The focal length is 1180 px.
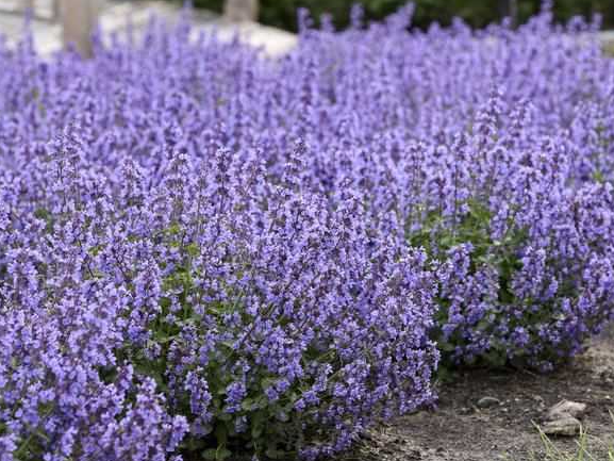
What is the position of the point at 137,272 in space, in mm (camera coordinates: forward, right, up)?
(3226, -461, -114)

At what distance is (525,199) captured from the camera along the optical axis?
3.87 m

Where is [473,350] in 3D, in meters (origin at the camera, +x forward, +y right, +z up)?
(3.80, 0.54, -0.39)

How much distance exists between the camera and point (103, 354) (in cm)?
296

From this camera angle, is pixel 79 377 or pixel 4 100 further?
pixel 4 100

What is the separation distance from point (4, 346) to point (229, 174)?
1.13 metres

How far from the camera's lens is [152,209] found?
3.52 metres

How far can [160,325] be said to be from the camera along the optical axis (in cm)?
323

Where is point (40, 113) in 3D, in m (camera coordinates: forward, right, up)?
(5.55, -1.24, 0.54)

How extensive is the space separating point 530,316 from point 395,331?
86 cm

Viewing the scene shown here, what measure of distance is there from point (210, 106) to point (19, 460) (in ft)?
8.81

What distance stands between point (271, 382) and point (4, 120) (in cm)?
218

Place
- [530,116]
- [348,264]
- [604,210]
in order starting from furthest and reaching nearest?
[530,116]
[604,210]
[348,264]

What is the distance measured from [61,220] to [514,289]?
4.77ft

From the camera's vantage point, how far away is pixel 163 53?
6154 millimetres

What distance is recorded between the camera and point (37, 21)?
26.8 feet

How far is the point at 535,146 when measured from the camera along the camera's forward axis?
4252 millimetres

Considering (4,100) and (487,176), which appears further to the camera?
(4,100)

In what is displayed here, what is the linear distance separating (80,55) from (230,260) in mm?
3459

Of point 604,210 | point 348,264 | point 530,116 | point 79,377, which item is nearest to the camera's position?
point 79,377

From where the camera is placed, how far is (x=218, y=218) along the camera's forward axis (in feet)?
11.0

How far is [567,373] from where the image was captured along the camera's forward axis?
404 centimetres

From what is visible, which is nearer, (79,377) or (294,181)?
(79,377)
